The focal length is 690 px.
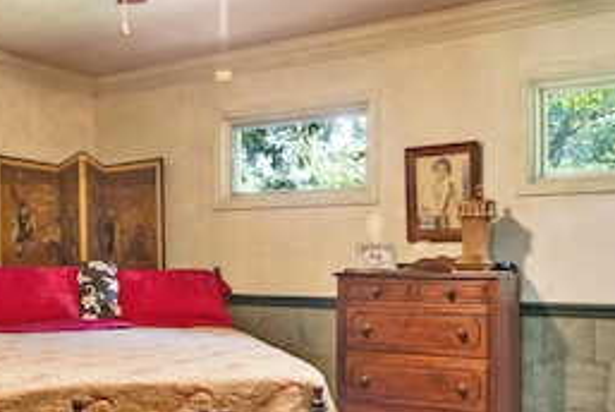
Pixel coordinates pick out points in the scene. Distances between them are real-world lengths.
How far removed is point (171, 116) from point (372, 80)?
5.19 ft

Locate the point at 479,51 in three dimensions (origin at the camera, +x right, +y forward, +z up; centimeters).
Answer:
(96, 390, 85)

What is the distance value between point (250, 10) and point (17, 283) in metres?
2.11

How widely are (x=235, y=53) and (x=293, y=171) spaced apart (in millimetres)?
899

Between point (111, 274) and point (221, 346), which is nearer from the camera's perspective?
point (221, 346)

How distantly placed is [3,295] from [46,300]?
0.24 m

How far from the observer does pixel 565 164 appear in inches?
146

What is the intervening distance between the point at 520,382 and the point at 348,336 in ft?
3.15

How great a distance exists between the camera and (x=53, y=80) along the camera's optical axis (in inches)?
201

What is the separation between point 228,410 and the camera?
243 cm

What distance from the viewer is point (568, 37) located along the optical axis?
3.67 meters

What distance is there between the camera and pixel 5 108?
15.6 ft

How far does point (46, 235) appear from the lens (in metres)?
4.91

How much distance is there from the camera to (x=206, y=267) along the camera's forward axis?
4775 mm

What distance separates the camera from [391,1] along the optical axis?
12.6 feet

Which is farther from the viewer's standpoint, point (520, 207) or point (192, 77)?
point (192, 77)

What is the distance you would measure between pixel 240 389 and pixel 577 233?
207 centimetres

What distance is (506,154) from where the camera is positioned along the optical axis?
12.4 feet

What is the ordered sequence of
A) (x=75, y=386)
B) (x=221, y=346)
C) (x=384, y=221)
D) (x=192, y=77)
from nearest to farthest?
(x=75, y=386) → (x=221, y=346) → (x=384, y=221) → (x=192, y=77)

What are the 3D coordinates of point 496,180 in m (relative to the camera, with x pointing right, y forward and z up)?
(1.04, 3.80, 0.13)

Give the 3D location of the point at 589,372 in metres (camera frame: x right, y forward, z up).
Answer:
(1.46, 3.49, -0.86)

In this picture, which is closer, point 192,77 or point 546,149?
point 546,149

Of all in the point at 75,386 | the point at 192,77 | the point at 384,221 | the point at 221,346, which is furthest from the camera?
the point at 192,77
